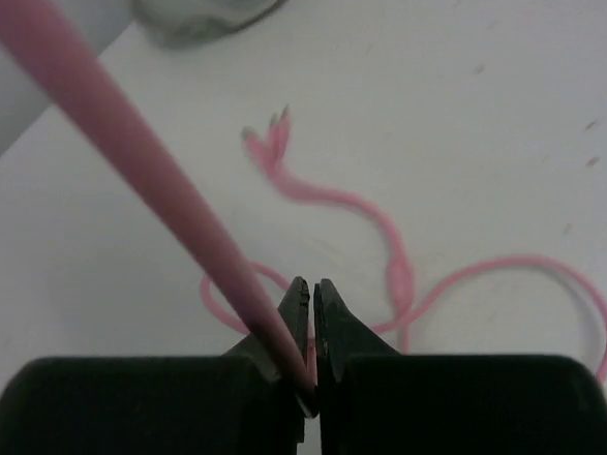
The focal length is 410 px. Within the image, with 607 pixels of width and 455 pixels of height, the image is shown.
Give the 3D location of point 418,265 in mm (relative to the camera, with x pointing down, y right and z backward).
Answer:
(23, 69, -244)

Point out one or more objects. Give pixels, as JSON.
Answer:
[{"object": "cable", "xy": [138, 146]}]

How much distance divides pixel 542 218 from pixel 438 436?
0.24 m

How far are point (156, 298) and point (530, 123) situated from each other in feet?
0.95

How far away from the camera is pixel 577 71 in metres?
0.27

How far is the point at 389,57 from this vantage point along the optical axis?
33.9 cm

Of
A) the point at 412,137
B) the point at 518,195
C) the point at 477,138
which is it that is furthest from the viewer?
the point at 412,137

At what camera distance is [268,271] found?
0.28 meters

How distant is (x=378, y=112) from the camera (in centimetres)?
31.5

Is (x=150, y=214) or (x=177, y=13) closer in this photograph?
(x=150, y=214)

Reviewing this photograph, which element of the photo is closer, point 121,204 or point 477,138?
point 477,138

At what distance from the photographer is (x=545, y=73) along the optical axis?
0.27 metres

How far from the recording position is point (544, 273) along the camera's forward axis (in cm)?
21.5

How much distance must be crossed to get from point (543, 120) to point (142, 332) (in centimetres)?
31.3

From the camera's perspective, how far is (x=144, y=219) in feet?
1.17

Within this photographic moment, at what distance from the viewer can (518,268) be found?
0.22 meters

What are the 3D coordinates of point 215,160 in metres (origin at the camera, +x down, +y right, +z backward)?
(-0.058, -0.077, -0.357)

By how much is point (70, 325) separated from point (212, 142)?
7.54 inches
